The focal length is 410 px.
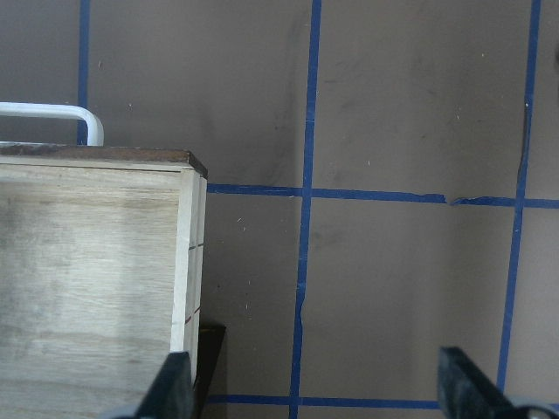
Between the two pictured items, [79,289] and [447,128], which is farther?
[447,128]

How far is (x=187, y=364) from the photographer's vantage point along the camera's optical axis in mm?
139

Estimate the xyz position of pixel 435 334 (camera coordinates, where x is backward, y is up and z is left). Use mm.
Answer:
(-451, -138, -172)

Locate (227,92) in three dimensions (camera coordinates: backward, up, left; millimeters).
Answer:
(-423, 123, 55)

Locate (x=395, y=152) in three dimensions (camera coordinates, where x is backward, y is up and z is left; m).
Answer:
(-0.432, 0.063, -0.122)

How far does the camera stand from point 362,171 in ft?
1.422

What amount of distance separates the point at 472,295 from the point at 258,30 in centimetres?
36.6

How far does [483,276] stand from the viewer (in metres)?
0.446

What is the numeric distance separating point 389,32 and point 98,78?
0.306m

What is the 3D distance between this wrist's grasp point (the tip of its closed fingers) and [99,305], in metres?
0.225

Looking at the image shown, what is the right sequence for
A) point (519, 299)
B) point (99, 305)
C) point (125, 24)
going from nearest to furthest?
point (99, 305), point (125, 24), point (519, 299)

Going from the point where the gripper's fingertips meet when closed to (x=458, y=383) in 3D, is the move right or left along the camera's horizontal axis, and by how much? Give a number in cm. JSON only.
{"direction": "right", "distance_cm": 4.4}

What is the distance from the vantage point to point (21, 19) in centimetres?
41.1

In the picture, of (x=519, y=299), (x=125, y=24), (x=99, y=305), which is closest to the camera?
(x=99, y=305)

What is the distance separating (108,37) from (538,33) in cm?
44.9

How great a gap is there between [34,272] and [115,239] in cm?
7.0

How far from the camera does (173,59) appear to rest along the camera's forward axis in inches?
16.51

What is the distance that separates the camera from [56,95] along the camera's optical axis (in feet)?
1.376

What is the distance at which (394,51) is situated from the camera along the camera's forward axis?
42.3cm

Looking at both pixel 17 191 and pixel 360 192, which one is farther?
pixel 360 192

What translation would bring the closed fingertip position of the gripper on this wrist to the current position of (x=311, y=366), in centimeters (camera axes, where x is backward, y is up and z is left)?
(-29.0, -11.5, -2.2)

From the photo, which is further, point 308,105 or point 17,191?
point 308,105

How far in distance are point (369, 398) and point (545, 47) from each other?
1.395 ft

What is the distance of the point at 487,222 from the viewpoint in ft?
1.447

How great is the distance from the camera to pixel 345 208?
43.6 centimetres

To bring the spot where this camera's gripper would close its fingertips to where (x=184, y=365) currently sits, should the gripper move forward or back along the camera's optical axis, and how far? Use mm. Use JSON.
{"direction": "back", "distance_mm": 24}

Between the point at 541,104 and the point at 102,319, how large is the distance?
0.478 meters
